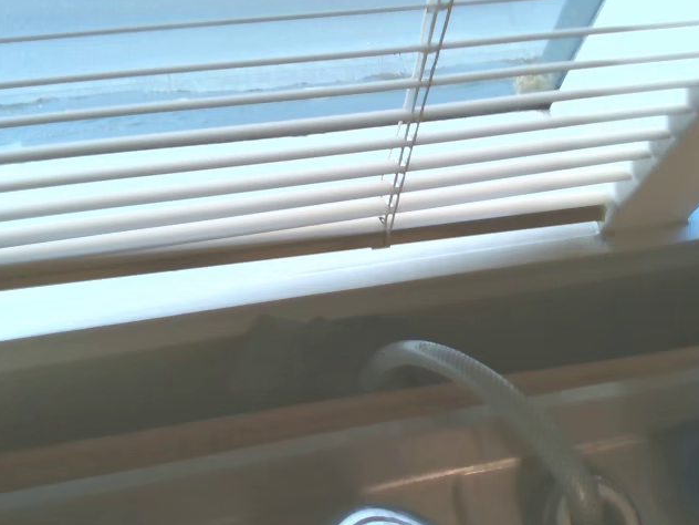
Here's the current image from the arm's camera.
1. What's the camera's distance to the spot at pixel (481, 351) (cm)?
50.4 cm.
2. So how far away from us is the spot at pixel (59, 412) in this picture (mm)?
445 mm.
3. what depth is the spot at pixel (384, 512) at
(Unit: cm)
27.3 cm.
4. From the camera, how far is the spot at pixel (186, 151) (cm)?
32.7 cm.
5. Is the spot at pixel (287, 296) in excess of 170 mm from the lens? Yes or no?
Yes.
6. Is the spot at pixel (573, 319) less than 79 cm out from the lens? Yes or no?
Yes.
